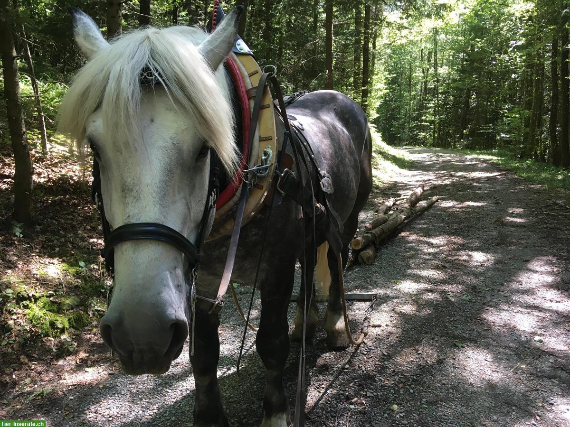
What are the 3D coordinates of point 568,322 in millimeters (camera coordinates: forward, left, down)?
(3416, -2744, 1060)

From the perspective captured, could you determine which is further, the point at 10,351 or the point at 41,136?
the point at 41,136

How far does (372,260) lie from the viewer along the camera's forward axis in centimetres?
530

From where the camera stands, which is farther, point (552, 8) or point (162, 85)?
point (552, 8)

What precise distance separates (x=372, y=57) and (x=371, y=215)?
12770 mm

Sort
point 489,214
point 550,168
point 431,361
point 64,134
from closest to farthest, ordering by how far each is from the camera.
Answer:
point 64,134 → point 431,361 → point 489,214 → point 550,168

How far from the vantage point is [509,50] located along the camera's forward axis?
738 inches

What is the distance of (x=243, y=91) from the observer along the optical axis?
1698 mm

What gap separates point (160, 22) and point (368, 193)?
3.40m

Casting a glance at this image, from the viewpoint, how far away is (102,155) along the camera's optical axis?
120 centimetres

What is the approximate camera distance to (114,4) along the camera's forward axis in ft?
15.3

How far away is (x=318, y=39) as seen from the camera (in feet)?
42.5

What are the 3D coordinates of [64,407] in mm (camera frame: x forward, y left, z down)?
(2646, 1652, 1456)

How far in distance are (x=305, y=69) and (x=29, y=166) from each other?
10.1 metres

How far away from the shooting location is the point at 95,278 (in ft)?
13.4

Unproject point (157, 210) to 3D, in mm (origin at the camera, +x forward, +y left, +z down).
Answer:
(1113, 403, -8)

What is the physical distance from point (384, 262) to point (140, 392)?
373cm

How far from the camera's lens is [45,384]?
9.37ft

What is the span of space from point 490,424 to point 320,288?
6.01 ft

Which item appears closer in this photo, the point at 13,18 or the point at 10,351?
the point at 10,351

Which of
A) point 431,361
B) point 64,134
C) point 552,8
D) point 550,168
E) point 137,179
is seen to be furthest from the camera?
point 550,168

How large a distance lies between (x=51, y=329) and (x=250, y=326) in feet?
6.70

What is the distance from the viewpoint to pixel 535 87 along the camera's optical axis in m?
15.6
